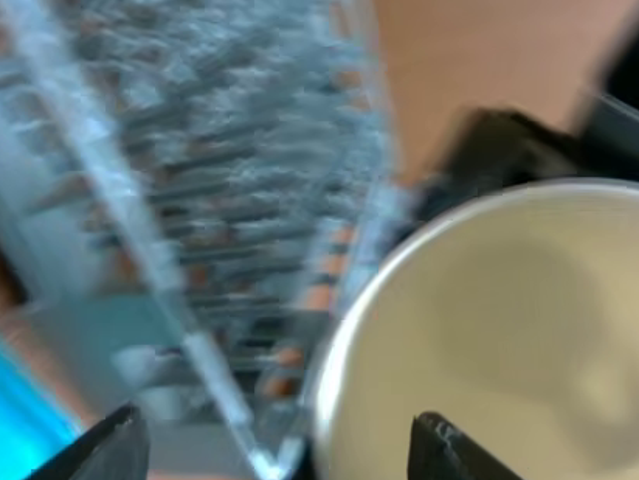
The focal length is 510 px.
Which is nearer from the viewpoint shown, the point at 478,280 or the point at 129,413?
the point at 129,413

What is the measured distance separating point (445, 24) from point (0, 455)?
73.7 cm

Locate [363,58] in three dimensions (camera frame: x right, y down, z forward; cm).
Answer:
(5.3, -22.1, 62.6)

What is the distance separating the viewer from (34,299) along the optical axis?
24.9cm

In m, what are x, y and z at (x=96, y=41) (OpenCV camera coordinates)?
(-0.141, -0.125, 0.310)

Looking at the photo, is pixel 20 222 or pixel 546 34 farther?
pixel 546 34

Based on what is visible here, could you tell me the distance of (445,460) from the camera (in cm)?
7.6

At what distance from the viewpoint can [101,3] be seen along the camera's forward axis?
12.46 inches

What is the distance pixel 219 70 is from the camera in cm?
43.8

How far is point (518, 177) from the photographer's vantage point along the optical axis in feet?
0.618

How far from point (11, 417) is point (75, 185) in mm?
130

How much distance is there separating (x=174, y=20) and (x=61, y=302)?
24.8 cm

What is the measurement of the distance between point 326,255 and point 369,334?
37.4cm

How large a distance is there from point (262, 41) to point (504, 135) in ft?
1.235

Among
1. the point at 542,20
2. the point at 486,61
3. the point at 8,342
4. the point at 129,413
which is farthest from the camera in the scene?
the point at 486,61

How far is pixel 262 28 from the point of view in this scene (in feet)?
1.668

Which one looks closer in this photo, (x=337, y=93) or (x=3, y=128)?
(x=3, y=128)

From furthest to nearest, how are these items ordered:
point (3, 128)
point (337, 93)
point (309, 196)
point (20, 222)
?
point (337, 93) > point (309, 196) > point (20, 222) > point (3, 128)

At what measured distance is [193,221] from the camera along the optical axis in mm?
394

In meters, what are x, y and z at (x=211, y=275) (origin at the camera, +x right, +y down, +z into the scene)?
(-0.089, 0.029, 0.408)

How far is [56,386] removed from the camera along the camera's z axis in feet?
0.909

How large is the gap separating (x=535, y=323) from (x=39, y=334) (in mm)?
246

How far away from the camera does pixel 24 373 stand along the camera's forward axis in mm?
240
